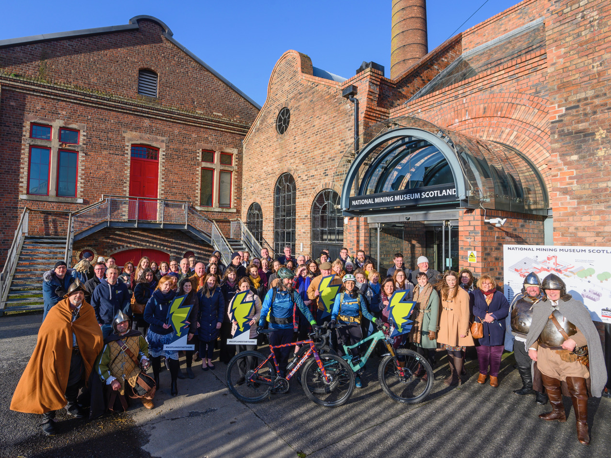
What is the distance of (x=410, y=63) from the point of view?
62.1 feet

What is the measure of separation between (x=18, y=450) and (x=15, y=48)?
14.8 metres

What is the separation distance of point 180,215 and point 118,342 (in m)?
10.9

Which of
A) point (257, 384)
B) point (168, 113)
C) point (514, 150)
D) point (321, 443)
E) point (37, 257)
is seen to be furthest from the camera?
point (168, 113)

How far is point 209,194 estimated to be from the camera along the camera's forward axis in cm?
1588

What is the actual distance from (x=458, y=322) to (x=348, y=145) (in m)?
6.39

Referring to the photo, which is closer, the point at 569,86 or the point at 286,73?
the point at 569,86

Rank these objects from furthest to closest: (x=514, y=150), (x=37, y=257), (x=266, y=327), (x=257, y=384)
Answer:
(x=37, y=257)
(x=514, y=150)
(x=266, y=327)
(x=257, y=384)

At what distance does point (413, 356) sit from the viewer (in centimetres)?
463

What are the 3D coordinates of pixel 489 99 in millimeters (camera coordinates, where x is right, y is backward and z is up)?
(4175, -7721, 2925)

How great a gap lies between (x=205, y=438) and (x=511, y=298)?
4902 mm

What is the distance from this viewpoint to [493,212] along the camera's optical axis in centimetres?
618

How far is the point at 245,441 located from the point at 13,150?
1393cm

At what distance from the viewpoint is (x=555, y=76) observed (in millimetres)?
5811

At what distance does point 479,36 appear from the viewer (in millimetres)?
12051

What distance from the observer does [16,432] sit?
3.71m

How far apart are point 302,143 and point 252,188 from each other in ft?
13.3

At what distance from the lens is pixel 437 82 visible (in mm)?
11150

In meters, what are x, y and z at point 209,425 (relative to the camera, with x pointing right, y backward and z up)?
(-1.09, -3.87, -2.23)

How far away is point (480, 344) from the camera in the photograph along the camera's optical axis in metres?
4.91

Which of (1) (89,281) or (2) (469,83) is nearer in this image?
(1) (89,281)

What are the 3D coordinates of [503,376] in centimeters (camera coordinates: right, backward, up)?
(311, -534, -231)
